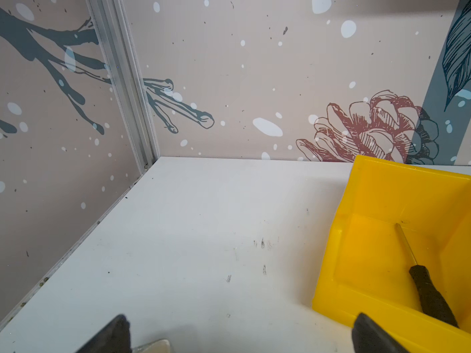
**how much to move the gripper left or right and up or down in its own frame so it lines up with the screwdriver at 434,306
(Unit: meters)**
Right by 0.169 meters, then down by 0.078 meters

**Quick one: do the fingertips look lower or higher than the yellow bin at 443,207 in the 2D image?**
Lower

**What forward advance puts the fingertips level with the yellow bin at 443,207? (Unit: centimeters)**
Approximately 15.4 centimeters

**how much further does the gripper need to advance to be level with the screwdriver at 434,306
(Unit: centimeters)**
Approximately 6.8 centimeters

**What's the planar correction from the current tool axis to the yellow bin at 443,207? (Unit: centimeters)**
Right by 23.2 centimeters, then down by 3.6 centimeters

